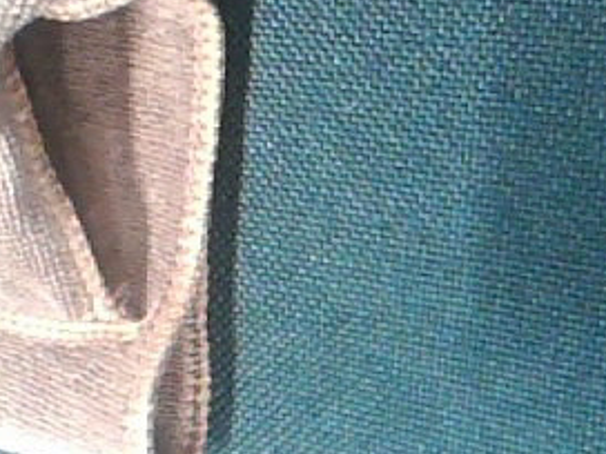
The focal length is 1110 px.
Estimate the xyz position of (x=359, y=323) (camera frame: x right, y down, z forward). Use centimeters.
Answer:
(1.0, 1.7, 19.0)

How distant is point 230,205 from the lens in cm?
19.6

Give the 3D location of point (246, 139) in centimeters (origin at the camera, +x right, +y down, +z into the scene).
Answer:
(-1.0, -1.5, 19.2)

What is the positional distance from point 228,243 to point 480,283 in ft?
0.154

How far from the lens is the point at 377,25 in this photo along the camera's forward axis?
176mm

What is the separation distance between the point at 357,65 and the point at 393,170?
18 millimetres

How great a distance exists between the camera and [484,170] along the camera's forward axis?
6.79 inches

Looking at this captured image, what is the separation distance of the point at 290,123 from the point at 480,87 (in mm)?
34

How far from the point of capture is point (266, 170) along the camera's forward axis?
7.55 inches

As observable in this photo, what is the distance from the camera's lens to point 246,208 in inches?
7.68

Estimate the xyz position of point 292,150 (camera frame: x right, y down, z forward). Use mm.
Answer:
(-2, -13, 188)

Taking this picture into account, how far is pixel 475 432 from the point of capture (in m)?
0.184

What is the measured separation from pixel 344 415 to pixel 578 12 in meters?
0.081

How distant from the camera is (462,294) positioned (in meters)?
0.179

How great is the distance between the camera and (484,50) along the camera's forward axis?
169mm

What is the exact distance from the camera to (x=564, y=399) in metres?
0.174
